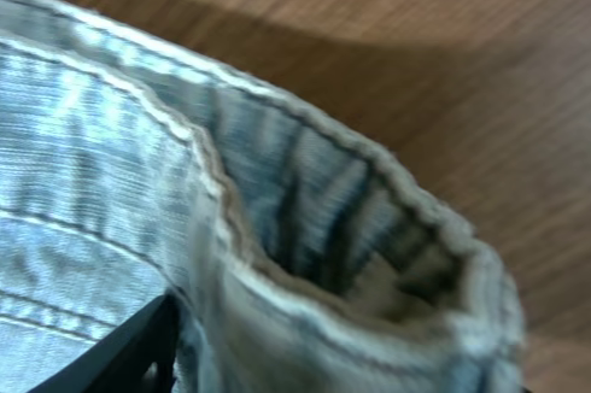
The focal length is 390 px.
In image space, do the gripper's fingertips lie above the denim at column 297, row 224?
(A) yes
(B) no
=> (B) no
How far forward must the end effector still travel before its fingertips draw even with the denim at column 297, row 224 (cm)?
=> 1.3 cm
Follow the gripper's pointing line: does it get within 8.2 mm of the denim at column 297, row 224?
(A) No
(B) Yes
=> (A) No
